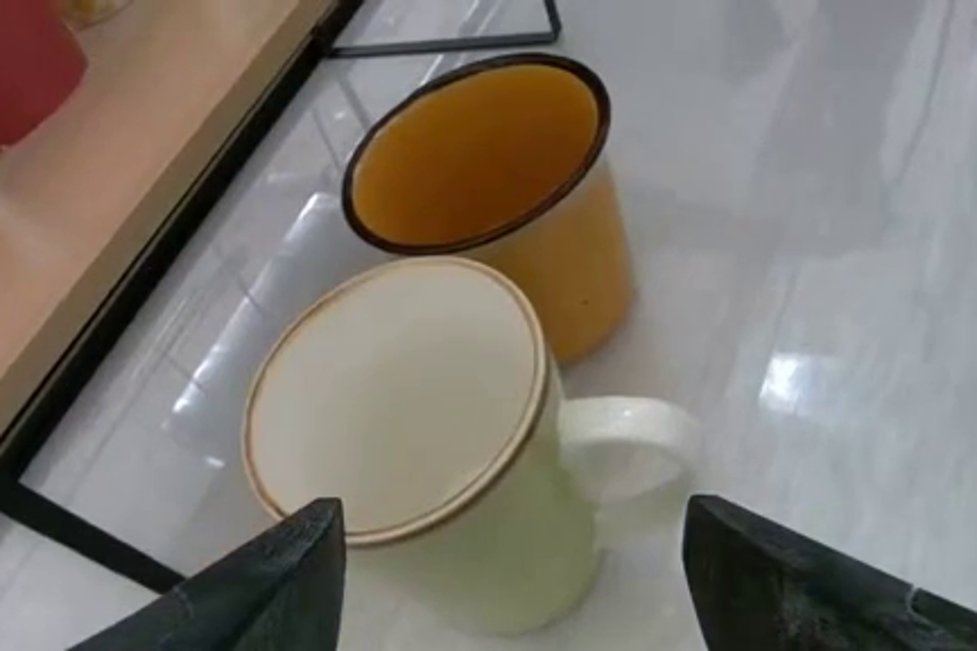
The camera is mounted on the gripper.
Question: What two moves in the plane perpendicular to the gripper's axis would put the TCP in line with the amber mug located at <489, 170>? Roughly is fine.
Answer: Right: 0.01 metres, up: 0.05 metres.

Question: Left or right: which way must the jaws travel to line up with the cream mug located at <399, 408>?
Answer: Left.

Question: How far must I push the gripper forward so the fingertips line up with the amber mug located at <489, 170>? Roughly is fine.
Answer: 0.27 metres.

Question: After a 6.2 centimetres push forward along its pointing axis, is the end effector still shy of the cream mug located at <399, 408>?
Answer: Yep.

